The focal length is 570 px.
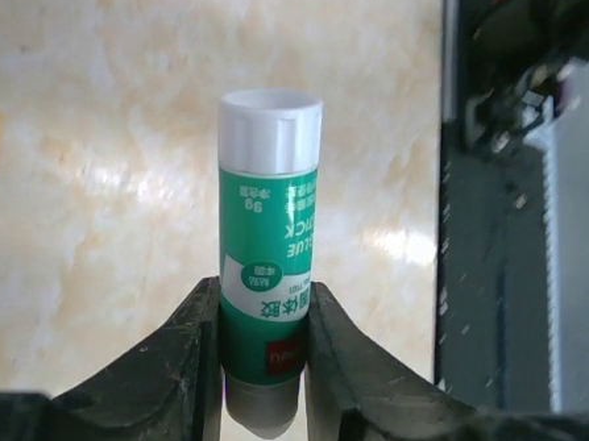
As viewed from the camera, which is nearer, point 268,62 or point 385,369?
point 385,369

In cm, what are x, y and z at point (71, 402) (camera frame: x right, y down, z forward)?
(-2.8, 2.3, 7.0)

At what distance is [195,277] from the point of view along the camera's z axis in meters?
0.332

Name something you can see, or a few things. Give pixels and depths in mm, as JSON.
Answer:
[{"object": "green glue stick", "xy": [268, 238], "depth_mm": 108}]

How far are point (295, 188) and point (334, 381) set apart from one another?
0.119 ft

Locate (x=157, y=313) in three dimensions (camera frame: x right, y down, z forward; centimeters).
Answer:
(-7.7, 5.3, 31.6)

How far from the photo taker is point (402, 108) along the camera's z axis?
44.3 centimetres

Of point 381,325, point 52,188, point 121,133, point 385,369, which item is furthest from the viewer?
point 381,325

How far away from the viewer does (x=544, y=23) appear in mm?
428

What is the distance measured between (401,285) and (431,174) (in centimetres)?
9.3

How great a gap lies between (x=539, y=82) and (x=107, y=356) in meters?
0.437

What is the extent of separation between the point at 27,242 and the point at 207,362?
0.222 metres

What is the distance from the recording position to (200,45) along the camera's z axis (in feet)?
1.185

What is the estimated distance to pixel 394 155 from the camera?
430mm

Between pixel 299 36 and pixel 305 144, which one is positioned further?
pixel 299 36

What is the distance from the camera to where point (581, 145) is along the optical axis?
0.548m

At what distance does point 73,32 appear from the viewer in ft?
1.046

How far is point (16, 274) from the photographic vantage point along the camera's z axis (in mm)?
281
